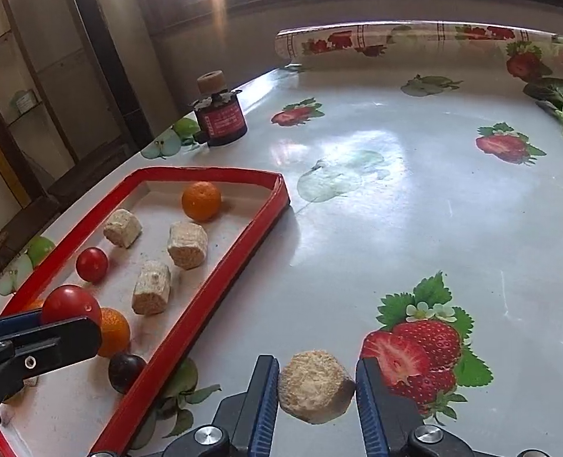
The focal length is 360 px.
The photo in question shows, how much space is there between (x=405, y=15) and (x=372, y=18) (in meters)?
0.138

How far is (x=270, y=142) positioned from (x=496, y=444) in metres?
0.381

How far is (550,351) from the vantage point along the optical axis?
15.4 cm

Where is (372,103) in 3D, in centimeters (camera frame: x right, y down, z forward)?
(11.6, -16.9, 45.1)

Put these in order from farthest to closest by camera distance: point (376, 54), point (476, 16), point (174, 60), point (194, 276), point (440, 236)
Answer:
point (174, 60), point (476, 16), point (376, 54), point (194, 276), point (440, 236)

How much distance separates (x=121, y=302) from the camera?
274 millimetres

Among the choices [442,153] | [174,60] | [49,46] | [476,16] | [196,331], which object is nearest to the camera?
[196,331]

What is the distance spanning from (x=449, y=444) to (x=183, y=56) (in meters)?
2.219

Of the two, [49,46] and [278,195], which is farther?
[49,46]

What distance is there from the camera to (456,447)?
6.4 cm

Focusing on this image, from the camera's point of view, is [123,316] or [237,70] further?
[237,70]

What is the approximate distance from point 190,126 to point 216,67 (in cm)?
156.2

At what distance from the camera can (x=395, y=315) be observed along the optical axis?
0.204 metres

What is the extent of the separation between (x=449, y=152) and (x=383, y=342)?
218 millimetres

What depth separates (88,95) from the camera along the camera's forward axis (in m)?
1.826

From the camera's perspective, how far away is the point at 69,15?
1.531 meters

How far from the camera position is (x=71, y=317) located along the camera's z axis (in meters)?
0.144

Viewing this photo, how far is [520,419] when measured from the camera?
13.4 centimetres

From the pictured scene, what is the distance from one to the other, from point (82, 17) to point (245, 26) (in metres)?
0.878

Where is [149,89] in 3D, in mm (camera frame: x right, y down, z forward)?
(-752, -795, 1849)

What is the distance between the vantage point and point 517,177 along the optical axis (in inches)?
10.68

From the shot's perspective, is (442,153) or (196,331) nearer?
(196,331)

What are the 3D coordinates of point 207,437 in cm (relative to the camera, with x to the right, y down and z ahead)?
(-1.8, 4.8, 7.3)
